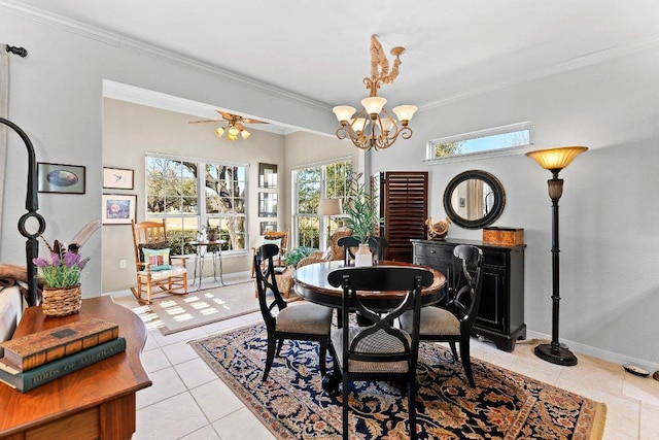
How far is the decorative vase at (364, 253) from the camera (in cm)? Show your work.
Edge pixels: (363, 243), (363, 266)
Real size ≈ 19.3 cm
Size in pixels = 266 - 243 = 23 px
Focal length ≈ 310 px
Distance from the camera = focal length × real size / size in pixels = 310 × 19.3 / 23 = 260.1 cm
